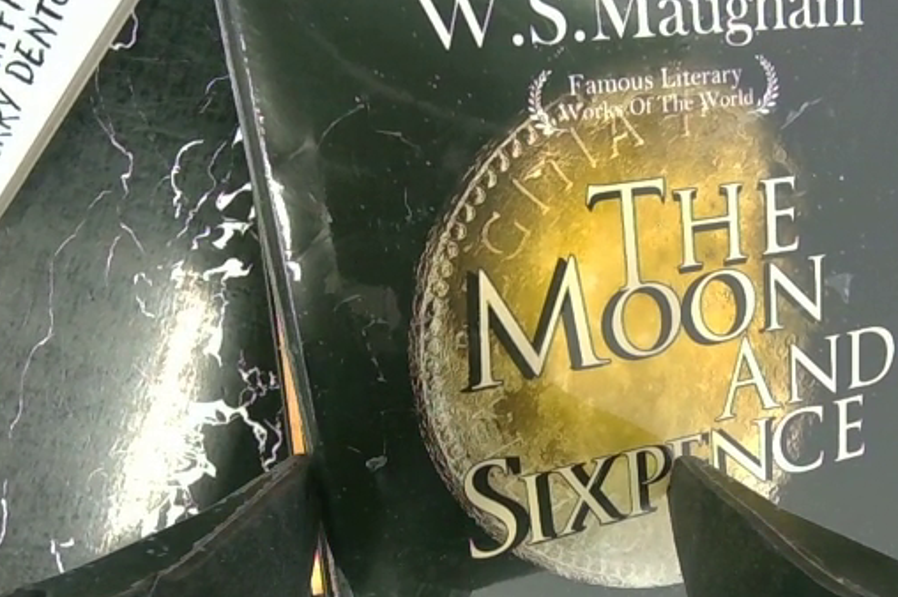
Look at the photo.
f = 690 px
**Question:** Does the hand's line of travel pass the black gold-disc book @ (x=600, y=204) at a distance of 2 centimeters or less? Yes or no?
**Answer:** no

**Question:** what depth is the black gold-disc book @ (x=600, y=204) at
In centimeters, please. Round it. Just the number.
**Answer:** 13

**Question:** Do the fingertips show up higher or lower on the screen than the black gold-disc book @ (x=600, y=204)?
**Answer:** lower

